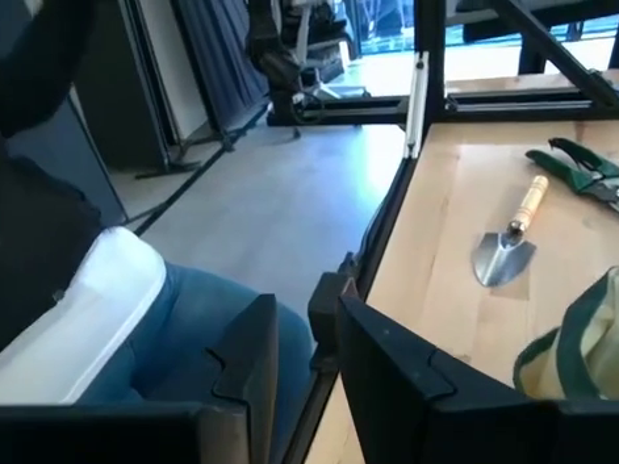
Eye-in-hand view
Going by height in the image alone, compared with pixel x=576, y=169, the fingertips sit lower.
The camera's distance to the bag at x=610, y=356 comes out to 0.212 meters.
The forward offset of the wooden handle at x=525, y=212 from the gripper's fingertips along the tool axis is 0.317 meters.
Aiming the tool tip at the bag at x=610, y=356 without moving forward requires 0.160 meters right and 0.076 meters down.
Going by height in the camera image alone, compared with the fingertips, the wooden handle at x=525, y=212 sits higher.
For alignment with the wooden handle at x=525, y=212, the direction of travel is right.
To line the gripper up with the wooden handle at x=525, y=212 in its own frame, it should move 0.247 meters right and 0.072 meters down.
